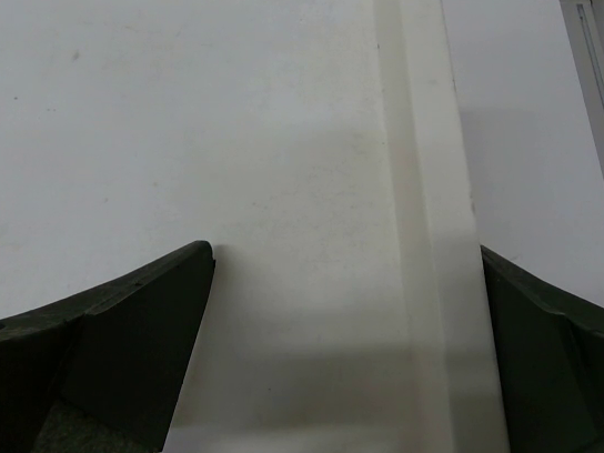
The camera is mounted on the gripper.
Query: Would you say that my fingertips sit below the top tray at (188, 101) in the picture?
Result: Yes.
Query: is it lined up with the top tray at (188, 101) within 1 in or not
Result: no
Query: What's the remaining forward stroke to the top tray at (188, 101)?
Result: About 5.4 cm, forward only.
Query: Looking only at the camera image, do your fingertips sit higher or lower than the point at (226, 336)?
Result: In the camera image, the fingertips appear higher than the point at (226, 336).
